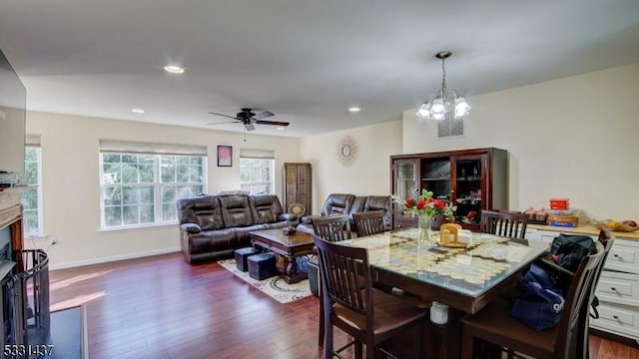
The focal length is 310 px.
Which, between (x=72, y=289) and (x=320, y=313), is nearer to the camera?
(x=320, y=313)

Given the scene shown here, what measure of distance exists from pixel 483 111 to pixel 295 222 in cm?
388

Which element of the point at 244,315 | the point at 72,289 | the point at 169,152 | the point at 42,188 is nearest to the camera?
the point at 244,315

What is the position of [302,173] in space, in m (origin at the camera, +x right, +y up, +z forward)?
(-0.41, 0.15, 7.17)

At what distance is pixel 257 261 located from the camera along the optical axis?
407cm

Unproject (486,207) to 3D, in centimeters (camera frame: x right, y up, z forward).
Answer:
(183, -31, 333)

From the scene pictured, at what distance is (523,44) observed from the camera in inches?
91.9

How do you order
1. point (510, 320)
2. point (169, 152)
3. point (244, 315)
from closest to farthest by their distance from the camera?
1. point (510, 320)
2. point (244, 315)
3. point (169, 152)

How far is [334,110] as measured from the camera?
14.8 ft

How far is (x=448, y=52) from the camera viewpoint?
2445 millimetres

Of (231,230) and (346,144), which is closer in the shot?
(231,230)

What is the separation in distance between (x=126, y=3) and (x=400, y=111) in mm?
3711

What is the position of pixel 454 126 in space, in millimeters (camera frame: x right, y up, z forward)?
(1786, 705, 4027)

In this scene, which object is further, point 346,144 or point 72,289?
point 346,144

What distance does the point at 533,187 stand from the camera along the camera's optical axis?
3387mm

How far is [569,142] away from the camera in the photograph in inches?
124

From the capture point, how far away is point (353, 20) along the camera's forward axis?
76.4 inches

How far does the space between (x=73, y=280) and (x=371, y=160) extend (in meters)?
5.01

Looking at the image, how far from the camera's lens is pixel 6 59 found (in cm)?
221

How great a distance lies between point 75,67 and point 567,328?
12.8 ft

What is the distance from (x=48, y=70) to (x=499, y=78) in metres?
4.32

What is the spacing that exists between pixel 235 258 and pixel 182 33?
377cm

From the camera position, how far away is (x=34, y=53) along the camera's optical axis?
238cm
